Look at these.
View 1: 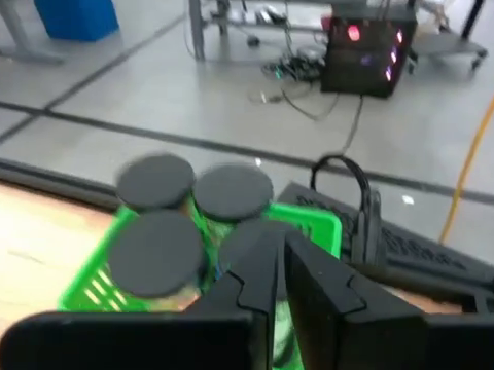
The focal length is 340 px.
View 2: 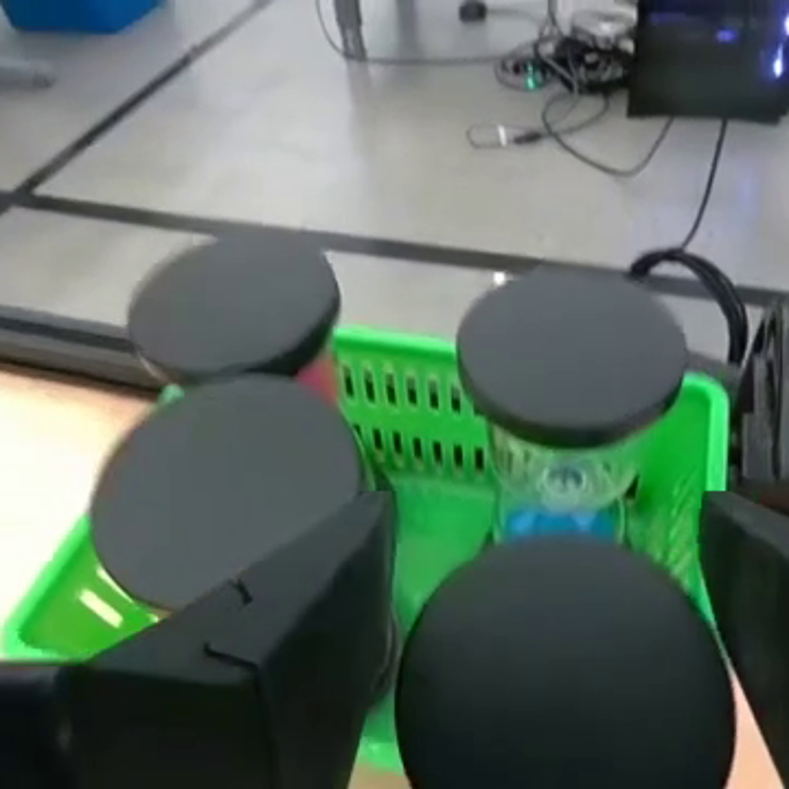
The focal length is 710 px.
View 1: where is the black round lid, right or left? left
